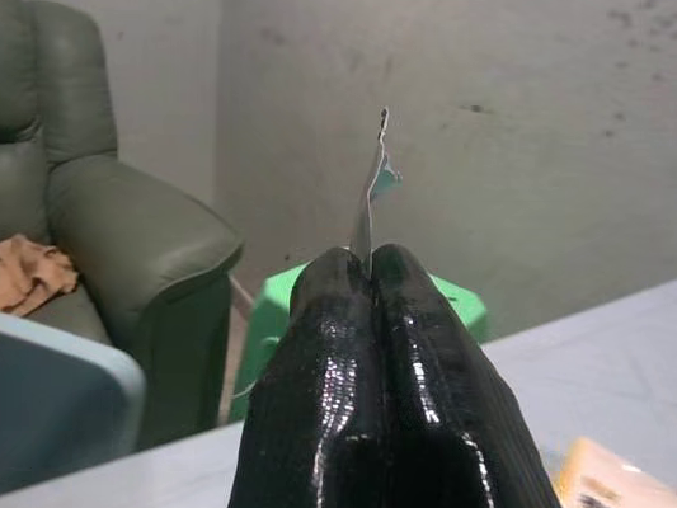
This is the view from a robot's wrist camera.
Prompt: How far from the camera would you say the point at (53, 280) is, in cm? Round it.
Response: 88 cm

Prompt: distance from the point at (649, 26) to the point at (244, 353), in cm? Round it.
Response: 70 cm

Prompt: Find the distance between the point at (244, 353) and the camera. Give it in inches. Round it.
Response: 31 in

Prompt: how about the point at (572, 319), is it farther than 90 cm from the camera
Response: no

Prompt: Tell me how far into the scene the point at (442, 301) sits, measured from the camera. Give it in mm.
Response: 77 mm

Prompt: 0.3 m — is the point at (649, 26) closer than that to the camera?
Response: no

